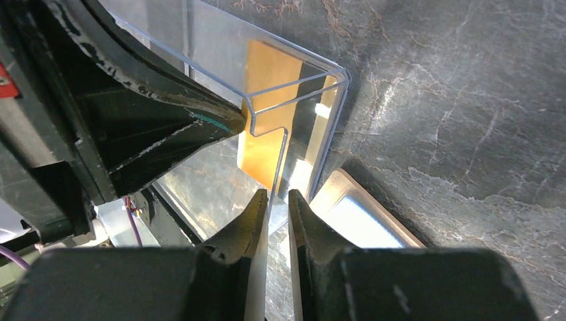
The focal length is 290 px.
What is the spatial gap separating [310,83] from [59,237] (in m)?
0.128

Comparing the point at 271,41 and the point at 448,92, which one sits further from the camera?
the point at 271,41

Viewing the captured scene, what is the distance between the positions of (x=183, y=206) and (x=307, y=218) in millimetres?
280

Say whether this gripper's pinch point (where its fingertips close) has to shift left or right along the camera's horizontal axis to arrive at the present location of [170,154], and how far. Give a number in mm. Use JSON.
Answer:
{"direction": "left", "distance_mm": 56}

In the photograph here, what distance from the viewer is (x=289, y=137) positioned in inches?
6.91

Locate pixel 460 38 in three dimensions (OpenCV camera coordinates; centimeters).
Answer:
(6.2, -4.3, 9.9)

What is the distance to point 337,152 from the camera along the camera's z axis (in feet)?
0.510

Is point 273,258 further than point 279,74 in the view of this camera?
Yes

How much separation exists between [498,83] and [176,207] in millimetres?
356

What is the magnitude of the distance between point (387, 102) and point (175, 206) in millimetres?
319

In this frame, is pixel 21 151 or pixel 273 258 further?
pixel 273 258

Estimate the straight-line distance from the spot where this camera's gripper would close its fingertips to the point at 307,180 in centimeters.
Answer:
3.4

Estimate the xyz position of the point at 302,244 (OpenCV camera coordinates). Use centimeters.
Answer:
(0.6, 2.2, 7.8)

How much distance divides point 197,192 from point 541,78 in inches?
11.00

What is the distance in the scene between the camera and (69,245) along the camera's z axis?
0.114 m

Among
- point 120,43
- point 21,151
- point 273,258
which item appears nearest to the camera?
point 21,151

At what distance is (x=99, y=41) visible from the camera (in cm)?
8.3

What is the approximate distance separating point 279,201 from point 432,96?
126 millimetres

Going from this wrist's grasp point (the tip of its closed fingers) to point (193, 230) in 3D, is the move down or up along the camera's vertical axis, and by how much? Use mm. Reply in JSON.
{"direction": "down", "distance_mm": 69}

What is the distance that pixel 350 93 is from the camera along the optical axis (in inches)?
5.38

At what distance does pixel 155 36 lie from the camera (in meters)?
0.243

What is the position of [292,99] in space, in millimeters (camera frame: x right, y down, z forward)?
(6, -35, 162)

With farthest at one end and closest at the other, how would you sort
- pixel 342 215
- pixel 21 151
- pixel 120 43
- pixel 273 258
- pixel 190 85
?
pixel 273 258 > pixel 342 215 > pixel 190 85 > pixel 120 43 > pixel 21 151

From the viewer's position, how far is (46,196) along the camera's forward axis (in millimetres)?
95

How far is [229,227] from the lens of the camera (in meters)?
0.094

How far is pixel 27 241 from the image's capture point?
36.8cm

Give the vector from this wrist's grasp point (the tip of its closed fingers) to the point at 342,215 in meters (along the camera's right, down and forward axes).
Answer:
(0.034, 0.012, 0.008)
